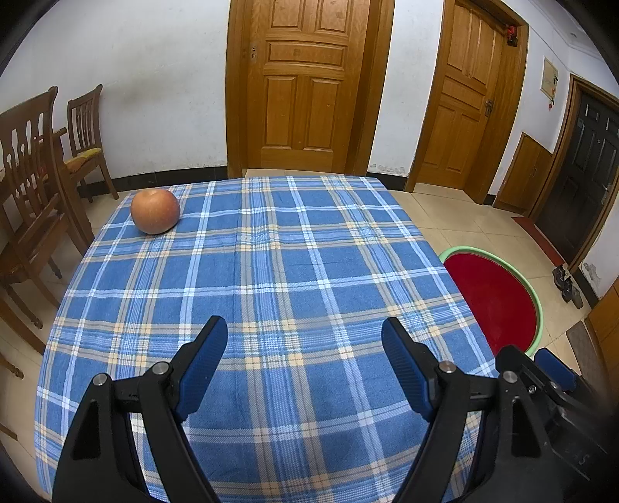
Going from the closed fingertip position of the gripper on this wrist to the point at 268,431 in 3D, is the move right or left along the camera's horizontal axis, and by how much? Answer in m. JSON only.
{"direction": "left", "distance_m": 0.030}

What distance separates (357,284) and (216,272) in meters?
0.164

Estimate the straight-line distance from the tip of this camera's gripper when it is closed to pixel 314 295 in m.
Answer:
0.124

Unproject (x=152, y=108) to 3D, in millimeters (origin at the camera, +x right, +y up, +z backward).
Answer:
(-1005, 965, -1077)

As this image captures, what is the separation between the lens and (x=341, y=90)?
4.471ft

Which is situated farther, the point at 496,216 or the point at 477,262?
the point at 496,216

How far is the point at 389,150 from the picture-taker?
1495 millimetres

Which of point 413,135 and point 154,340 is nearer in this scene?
point 154,340

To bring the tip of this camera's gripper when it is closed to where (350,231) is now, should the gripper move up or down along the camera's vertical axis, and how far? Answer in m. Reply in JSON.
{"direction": "up", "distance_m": 0.071}

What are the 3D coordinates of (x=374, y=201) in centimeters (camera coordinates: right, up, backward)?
(12.1, 9.9, -40.8)

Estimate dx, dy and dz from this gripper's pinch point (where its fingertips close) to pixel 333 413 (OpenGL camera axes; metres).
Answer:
(0.022, -0.094, -0.034)

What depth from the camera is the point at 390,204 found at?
0.406 meters

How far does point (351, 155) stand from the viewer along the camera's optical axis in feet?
5.354

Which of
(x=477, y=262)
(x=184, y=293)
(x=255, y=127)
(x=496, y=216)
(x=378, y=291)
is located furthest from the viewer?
(x=496, y=216)

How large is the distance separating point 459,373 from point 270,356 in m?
0.167

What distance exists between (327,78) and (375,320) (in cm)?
167.7

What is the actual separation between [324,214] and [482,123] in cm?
227.3

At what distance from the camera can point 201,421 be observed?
5.74 inches

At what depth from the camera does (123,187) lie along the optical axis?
1424mm

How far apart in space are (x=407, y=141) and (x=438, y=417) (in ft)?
5.845

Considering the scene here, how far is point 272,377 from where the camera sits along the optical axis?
0.606ft

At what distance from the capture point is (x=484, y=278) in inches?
15.47

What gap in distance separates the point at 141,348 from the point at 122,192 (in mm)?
1933

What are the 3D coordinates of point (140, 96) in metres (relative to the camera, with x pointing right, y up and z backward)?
(-1.082, 1.041, -0.989)

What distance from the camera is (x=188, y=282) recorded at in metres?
0.249

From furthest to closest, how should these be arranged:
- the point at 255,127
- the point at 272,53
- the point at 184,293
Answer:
1. the point at 255,127
2. the point at 272,53
3. the point at 184,293

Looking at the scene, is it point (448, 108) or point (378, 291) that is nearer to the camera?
point (378, 291)
